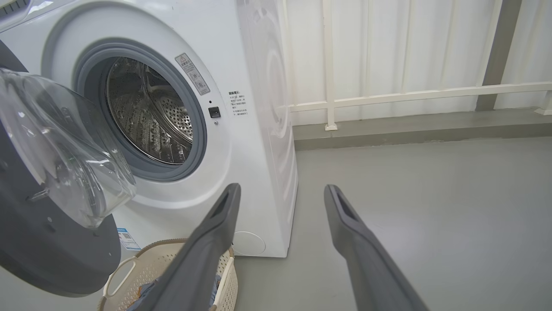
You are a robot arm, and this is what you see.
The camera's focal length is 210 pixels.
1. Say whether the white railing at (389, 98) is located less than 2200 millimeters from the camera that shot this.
yes
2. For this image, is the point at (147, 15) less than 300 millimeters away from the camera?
no
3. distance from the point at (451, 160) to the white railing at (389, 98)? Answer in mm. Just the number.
397
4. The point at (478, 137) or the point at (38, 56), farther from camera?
point at (478, 137)
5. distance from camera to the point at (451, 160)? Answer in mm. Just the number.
908
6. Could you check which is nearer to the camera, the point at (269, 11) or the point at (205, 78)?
point at (205, 78)
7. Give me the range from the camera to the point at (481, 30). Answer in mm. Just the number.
861
